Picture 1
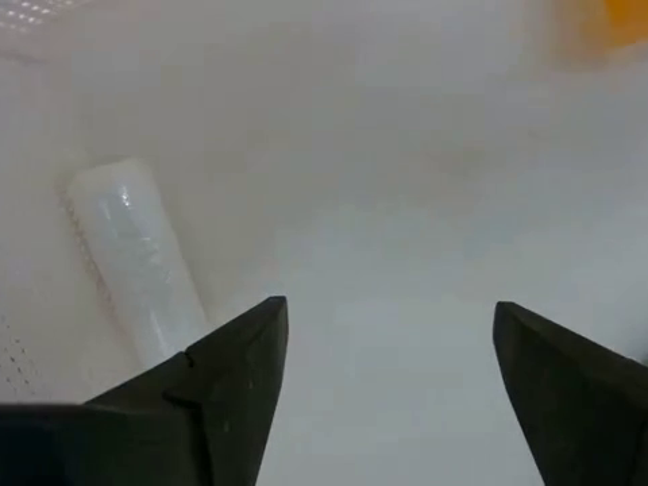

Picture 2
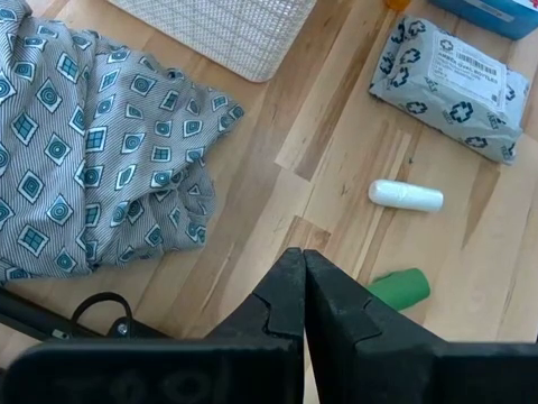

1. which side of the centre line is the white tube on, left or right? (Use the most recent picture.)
right
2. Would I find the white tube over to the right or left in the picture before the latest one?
left
